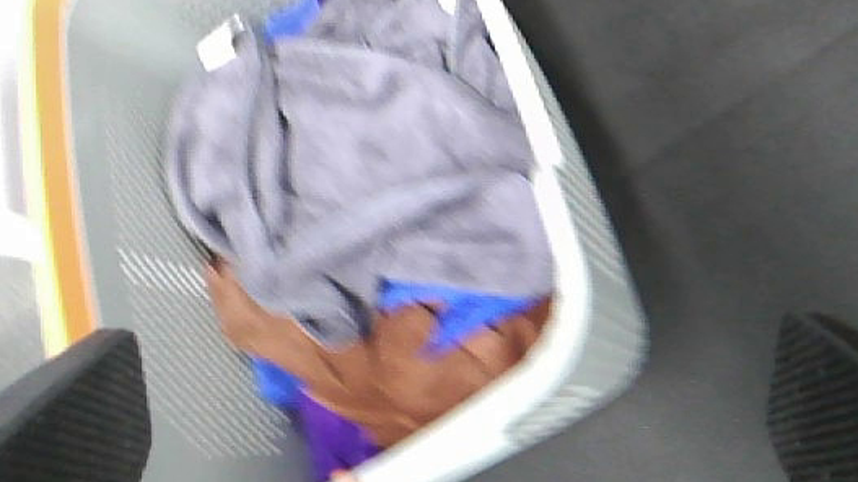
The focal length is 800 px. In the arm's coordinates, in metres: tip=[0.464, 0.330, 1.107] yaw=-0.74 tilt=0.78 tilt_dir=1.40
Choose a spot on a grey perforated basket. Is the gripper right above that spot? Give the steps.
Grey perforated basket: pixel (578, 284)
Spot straight below the gripper: (758, 389)
Offset right in the picture: about -0.035 m
Offset up in the picture: about 0.036 m
Picture right, in the arm's axes = (cos(yaw), sin(yaw)) = (cos(-0.74), sin(-0.74)) = (0.738, -0.674)
Picture up, in the arm's axes = (-sin(yaw), cos(yaw)) = (0.674, 0.738)
Move = offset right * picture right + offset up * picture up = -0.035 * (0.738, -0.674) + 0.036 * (0.674, 0.738) = (-0.002, 0.050) m
New position = tip + move = (0.464, 0.330) + (-0.002, 0.050) = (0.462, 0.380) m
Distance to move = sqrt((-0.002)^2 + 0.050^2) = 0.050 m
Lined up (within 0.02 m)? 0.050 >= 0.02, so no
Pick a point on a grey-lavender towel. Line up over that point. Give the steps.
Grey-lavender towel: pixel (362, 157)
Spot straight below the gripper: (758, 389)
Offset right in the picture: about -0.224 m
Offset up in the picture: about 0.143 m
Picture right, in the arm's axes = (cos(yaw), sin(yaw)) = (cos(-0.74), sin(-0.74)) = (0.738, -0.674)
Picture up, in the arm's axes = (-sin(yaw), cos(yaw)) = (0.674, 0.738)
Move = offset right * picture right + offset up * picture up = -0.224 * (0.738, -0.674) + 0.143 * (0.674, 0.738) = (-0.069, 0.257) m
New position = tip + move = (0.464, 0.330) + (-0.069, 0.257) = (0.395, 0.587) m
Distance to move = sqrt((-0.069)^2 + 0.257^2) = 0.266 m
Lined up to begin with (within 0.02 m)? 0.266 >= 0.02, so no
